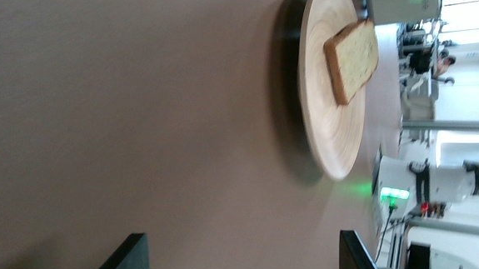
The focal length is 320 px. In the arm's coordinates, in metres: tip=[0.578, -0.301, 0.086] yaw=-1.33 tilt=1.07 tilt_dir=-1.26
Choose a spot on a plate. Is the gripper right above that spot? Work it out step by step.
Plate: pixel (326, 104)
Where the gripper would land: (129, 213)
Gap right in the image ≈ 0.344 m
Gap up in the image ≈ 0.069 m
Image right, in the arm's axes = (cos(yaw), sin(yaw)) = (cos(-1.33), sin(-1.33)) = (0.238, -0.971)
Image up, in the arm's axes = (-sin(yaw), cos(yaw)) = (0.971, 0.238)
Move = gap right × image right + gap up × image up = 0.344 × (0.238, -0.971) + 0.069 × (0.971, 0.238) = (0.149, -0.318) m
Target = tip + move = (0.578, -0.301) + (0.149, -0.318) = (0.727, -0.619) m
Length of the move = √(0.149² + (-0.318)²) = 0.351 m
Lined up (within 0.02 m)? 0.351 ≥ 0.02, so no
